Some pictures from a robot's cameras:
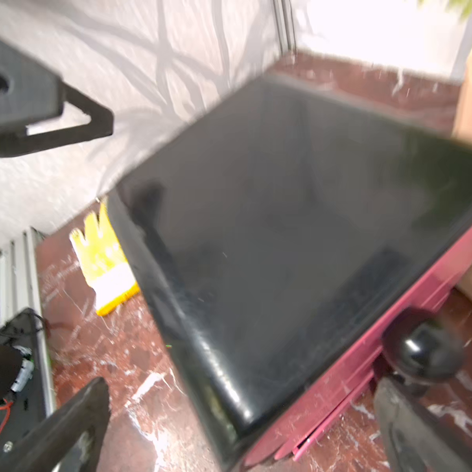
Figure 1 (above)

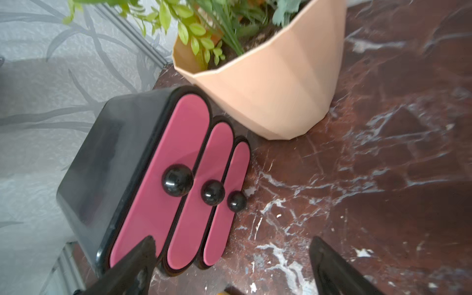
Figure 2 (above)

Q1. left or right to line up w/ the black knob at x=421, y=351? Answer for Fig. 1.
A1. right

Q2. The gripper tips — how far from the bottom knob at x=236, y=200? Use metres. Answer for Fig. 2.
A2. about 0.146 metres

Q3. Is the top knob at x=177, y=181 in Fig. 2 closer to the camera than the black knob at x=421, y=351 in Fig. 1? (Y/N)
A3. N

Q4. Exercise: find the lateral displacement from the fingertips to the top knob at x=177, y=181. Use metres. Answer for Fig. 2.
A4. left by 0.051 metres

